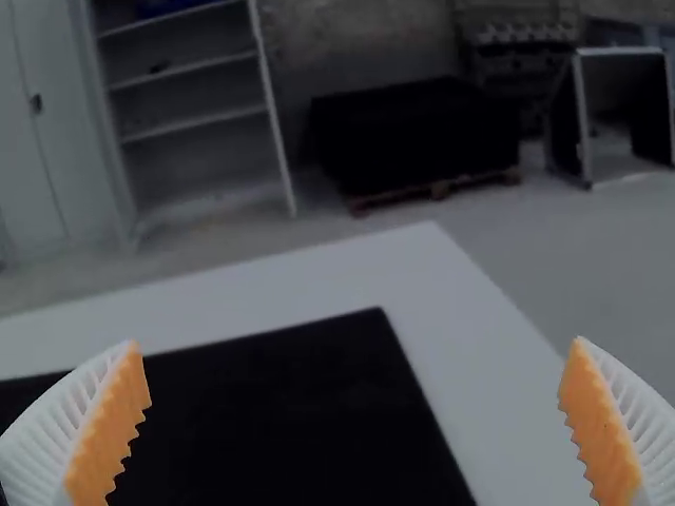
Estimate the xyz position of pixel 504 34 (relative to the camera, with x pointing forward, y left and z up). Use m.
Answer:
(3.474, -1.061, 1.529)

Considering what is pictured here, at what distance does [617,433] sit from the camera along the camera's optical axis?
0.305 ft

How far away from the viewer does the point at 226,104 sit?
140.84 inches

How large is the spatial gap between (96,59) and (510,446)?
3130 mm

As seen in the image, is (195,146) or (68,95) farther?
(195,146)

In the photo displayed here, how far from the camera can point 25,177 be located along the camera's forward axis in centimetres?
313.3

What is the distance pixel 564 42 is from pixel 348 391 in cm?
372.2

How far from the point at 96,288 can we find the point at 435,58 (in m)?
2.677

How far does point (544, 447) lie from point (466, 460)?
8.1 cm

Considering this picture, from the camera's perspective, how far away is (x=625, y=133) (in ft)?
12.413

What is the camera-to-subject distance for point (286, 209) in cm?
336.0

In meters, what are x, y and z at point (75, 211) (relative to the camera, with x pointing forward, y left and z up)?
(3.292, 1.693, 0.330)

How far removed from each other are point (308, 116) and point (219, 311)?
3.162 metres

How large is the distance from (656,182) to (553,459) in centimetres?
295.6

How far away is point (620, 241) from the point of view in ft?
7.656

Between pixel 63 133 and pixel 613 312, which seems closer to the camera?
pixel 613 312

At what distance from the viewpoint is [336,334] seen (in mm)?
766

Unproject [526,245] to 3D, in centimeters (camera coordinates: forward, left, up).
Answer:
(245.2, -79.4, 8.2)

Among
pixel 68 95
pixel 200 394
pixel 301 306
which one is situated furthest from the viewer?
pixel 68 95

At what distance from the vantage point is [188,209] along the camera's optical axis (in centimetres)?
353.0

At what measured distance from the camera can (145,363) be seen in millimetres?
765

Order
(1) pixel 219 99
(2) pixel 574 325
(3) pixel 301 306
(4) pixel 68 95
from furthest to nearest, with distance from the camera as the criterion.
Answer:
(1) pixel 219 99 → (4) pixel 68 95 → (2) pixel 574 325 → (3) pixel 301 306

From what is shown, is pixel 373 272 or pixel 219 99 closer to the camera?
pixel 373 272
